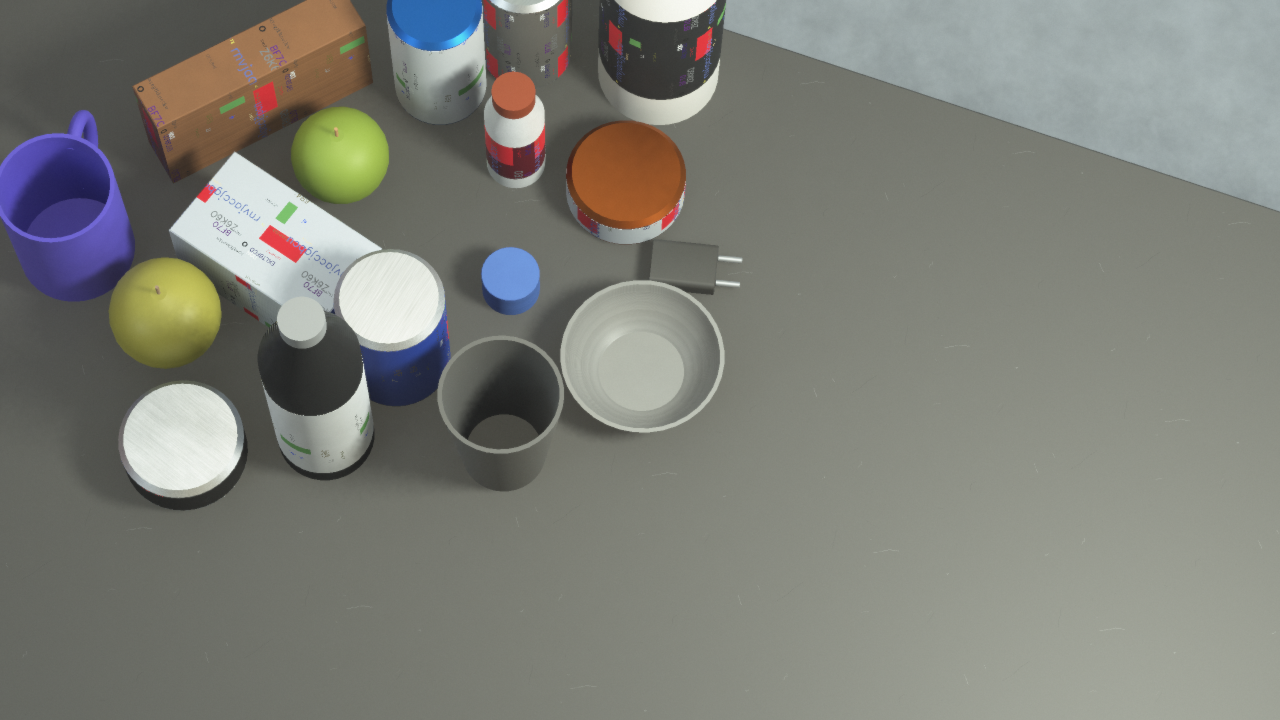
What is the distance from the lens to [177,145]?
204.4 centimetres

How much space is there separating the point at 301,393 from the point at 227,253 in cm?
17.4

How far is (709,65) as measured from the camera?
2066 millimetres

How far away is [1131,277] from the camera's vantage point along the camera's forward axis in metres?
2.080

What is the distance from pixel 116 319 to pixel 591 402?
329mm

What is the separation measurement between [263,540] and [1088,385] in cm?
58.3

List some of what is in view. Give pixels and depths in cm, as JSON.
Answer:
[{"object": "can", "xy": [183, 445], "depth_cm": 197.9}, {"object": "cup", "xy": [501, 409], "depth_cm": 201.9}]

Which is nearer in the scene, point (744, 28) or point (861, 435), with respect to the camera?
point (861, 435)

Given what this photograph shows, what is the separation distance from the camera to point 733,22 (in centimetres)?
309.3

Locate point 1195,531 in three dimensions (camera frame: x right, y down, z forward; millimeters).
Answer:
(382, 118, 2010)

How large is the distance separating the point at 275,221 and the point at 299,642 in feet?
0.948

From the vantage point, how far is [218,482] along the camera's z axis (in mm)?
1973

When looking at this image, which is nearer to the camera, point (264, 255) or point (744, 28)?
point (264, 255)

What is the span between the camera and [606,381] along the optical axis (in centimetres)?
203.7

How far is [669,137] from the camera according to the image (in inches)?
81.82

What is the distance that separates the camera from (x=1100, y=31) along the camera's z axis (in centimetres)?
309.9

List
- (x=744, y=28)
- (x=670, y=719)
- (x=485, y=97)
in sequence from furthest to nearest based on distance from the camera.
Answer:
1. (x=744, y=28)
2. (x=485, y=97)
3. (x=670, y=719)

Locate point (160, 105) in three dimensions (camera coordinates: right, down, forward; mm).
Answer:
(-330, -175, 2014)
